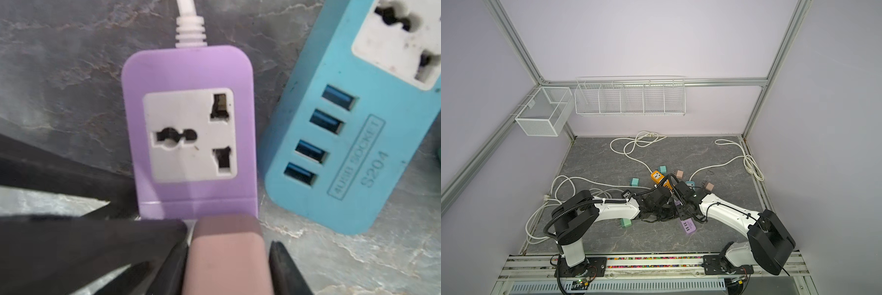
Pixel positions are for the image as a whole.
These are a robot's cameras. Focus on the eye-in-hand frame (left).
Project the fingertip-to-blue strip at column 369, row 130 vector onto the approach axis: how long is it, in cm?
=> 2 centimeters
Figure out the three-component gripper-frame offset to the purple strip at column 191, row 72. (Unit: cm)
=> 1 centimeter to the left, 6 centimeters up and 3 centimeters forward
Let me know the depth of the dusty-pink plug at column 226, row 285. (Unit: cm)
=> 7 centimeters
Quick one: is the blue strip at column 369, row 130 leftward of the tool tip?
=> no
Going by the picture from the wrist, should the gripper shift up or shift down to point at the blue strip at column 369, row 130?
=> up
